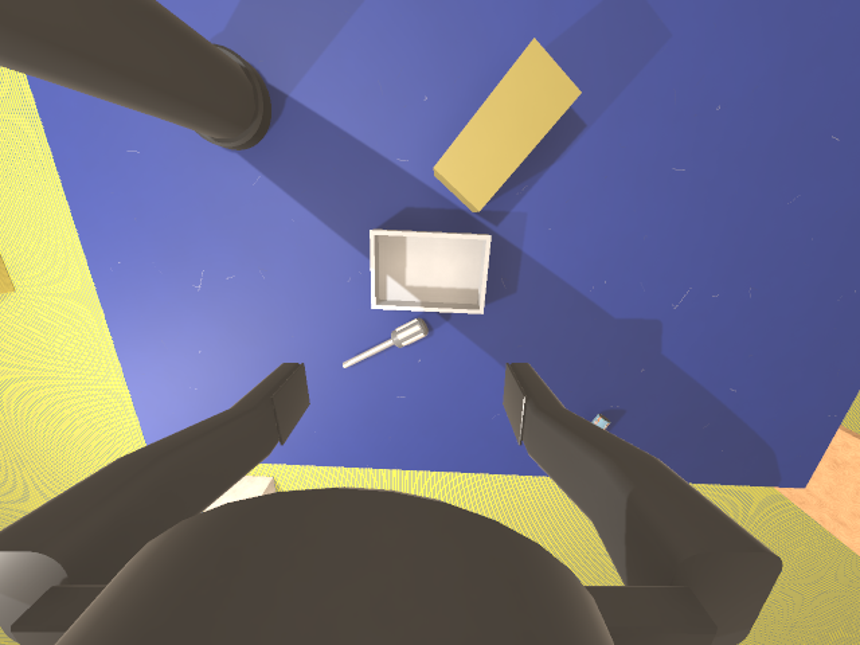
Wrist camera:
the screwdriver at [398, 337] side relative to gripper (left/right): left
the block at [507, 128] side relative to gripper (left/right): right
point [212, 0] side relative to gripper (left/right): left
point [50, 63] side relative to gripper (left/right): left
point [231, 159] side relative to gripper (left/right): left
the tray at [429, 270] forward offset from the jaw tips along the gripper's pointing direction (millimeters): 277
